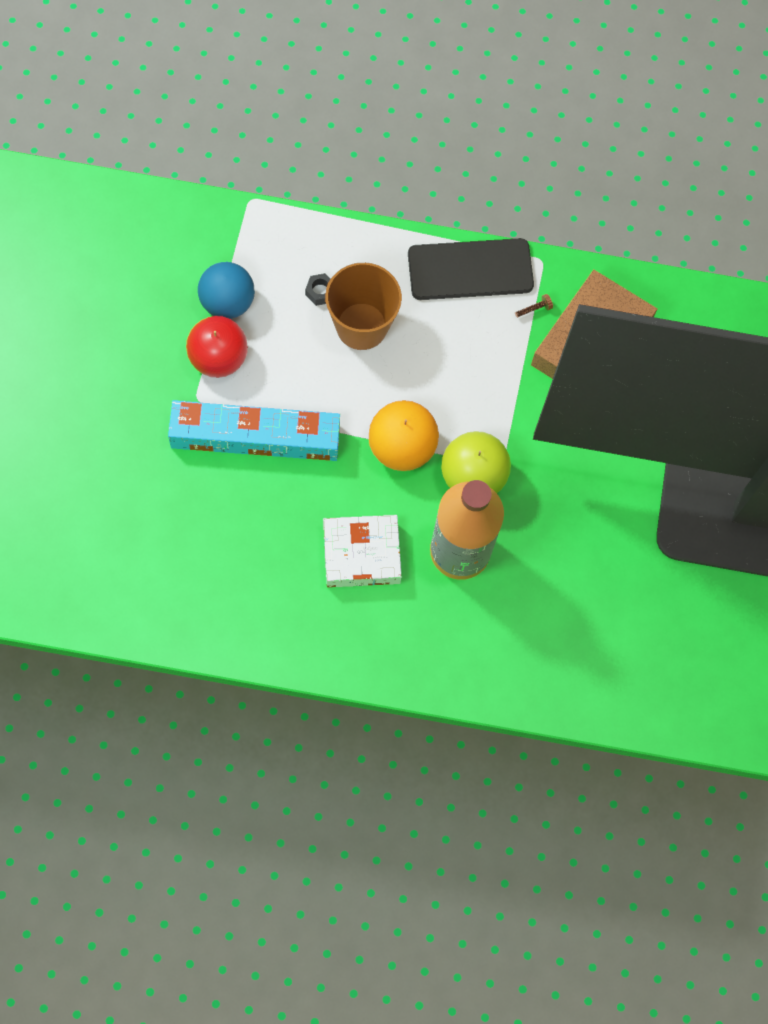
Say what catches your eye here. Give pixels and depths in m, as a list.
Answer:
- bolt [531,308]: 1.990 m
- ball [226,290]: 1.926 m

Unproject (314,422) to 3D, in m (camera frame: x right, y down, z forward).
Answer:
(-0.079, -0.102, 1.905)

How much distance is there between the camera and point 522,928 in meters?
2.51

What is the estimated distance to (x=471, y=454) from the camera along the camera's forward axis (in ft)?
6.12

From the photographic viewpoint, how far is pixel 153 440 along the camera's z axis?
1.93m

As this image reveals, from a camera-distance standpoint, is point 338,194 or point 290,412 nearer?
point 290,412

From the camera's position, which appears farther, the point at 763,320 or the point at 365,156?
the point at 365,156

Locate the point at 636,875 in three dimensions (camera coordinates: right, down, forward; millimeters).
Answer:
(382, 550, 2540)

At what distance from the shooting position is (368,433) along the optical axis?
194.6 centimetres

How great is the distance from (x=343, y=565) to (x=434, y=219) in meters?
1.16

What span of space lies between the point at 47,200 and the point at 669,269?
75.5cm

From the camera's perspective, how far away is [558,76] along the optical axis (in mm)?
2966

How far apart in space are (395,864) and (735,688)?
0.83 meters

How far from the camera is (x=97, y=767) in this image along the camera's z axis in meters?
2.56

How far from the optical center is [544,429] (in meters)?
1.82

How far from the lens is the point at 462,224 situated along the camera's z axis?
9.411 feet

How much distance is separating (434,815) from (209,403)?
3.005ft

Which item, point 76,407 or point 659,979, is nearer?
point 76,407
